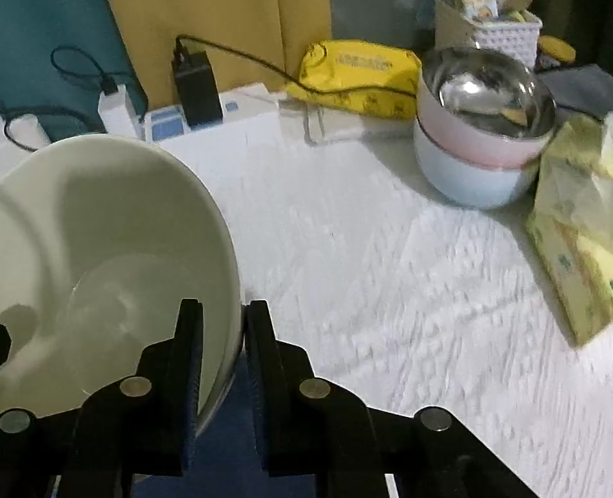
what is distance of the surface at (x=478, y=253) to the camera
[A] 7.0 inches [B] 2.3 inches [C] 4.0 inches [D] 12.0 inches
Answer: [D]
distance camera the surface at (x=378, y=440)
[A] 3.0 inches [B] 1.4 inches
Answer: [A]
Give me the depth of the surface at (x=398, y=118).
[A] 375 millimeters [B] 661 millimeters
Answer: [A]
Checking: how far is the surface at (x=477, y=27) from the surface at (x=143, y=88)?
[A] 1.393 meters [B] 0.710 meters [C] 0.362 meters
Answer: [C]
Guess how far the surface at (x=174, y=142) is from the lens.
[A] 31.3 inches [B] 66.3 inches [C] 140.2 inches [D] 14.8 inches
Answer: [D]
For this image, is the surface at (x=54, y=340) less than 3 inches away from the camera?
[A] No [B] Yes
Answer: [A]
